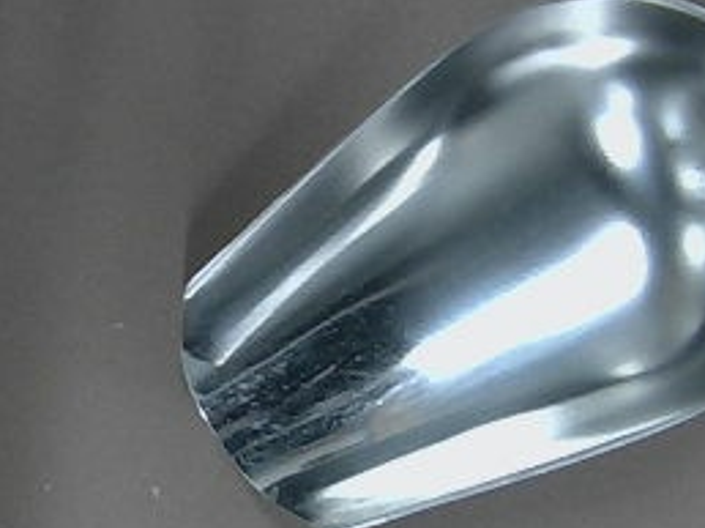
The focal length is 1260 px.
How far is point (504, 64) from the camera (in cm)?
27.9
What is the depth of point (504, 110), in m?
0.28
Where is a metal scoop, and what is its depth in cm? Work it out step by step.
Pixel: (564, 242)
Endpoints: (565, 2), (701, 409)
Apparent size = √((701 - 565)² + (409 - 2)²) = 429 px
True size ≈ 9.3 cm
Depth = focal length × true size / apparent size = 1260 × 9.3 / 429 = 27.3 cm
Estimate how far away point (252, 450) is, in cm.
30.9
